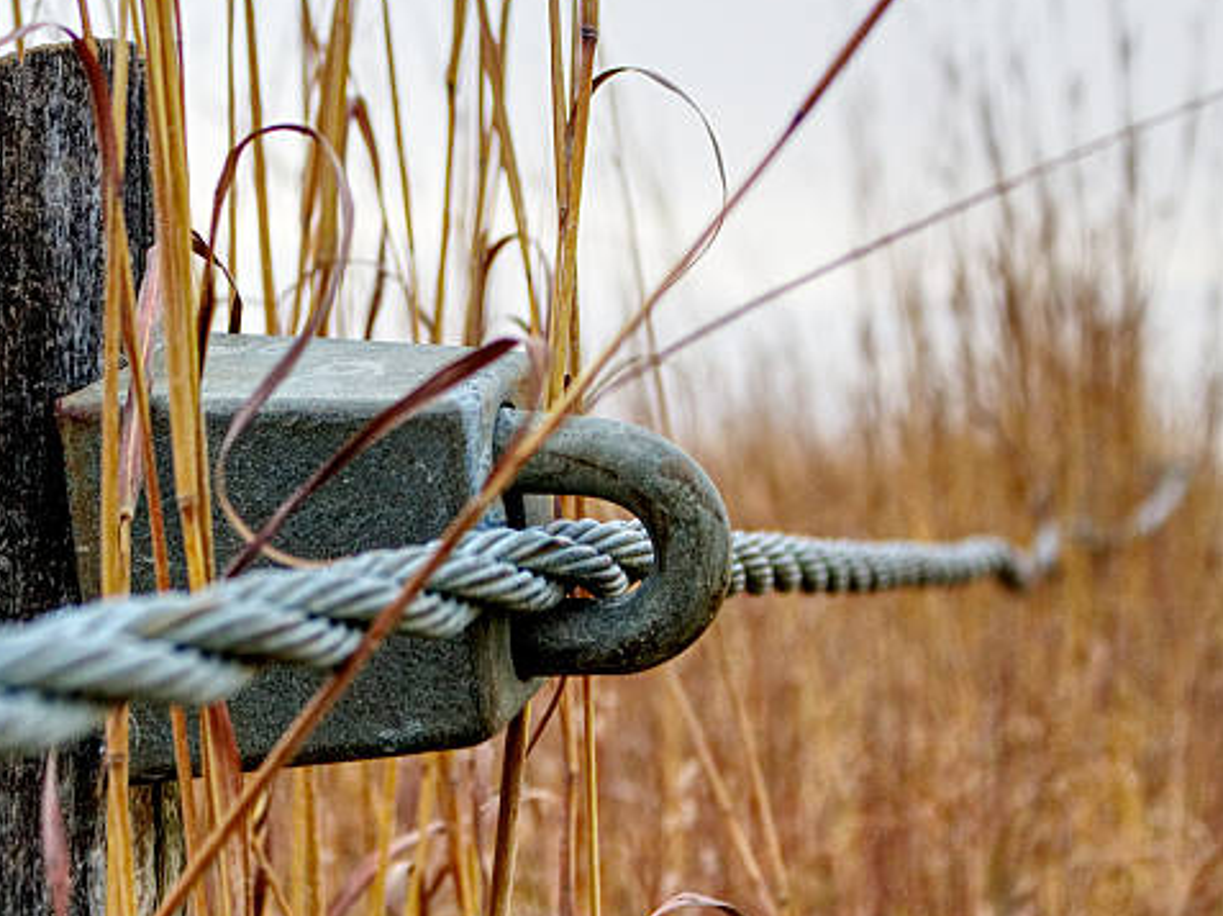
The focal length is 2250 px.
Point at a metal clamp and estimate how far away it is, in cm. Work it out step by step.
Pixel: (667, 527)
Edge pixels: (616, 422), (632, 673)
Span in the image = √((632 - 616)² + (673 - 422)²) = 252 px
Actual span ≈ 6.0 cm
Depth = focal length × actual span / span in the image = 2250 × 6.0 / 252 = 53.6 cm
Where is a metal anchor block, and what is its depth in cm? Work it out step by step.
Pixel: (414, 517)
Edge pixels: (70, 486), (726, 578)
Span in the image = √((726 - 70)² + (578 - 486)²) = 662 px
Actual span ≈ 15.6 cm
Depth = focal length × actual span / span in the image = 2250 × 15.6 / 662 = 53.0 cm
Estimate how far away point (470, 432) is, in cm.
51.7
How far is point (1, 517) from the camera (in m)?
0.524
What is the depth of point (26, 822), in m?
0.530
